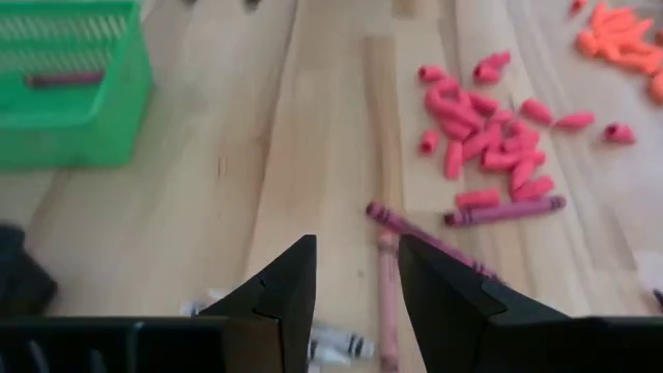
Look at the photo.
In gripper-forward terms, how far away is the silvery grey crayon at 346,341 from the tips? 0.035 meters.
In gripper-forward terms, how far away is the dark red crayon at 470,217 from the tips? 0.091 meters.
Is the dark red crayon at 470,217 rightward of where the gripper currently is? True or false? True.
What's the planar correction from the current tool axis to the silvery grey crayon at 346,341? 0.003 meters left / 0.075 meters down.
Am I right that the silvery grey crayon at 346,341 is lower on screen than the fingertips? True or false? True.
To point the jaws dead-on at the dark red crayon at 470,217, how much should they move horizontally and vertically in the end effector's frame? 0.075 meters right / 0.033 meters down.
